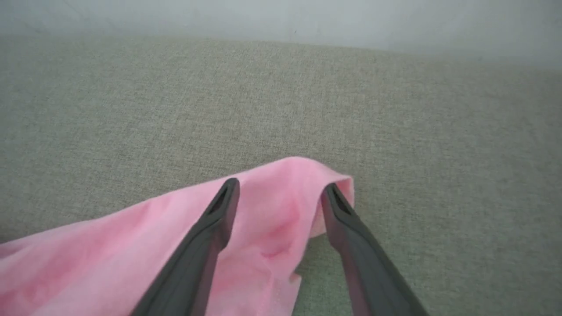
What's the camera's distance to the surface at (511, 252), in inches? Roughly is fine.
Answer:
5in
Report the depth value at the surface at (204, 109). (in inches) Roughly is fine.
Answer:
7in
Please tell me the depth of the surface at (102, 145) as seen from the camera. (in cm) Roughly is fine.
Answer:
17cm
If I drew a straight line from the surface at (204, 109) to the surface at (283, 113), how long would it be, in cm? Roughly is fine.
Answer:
7cm
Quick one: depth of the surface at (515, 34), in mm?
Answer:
261mm
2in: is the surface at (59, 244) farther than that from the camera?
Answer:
Yep
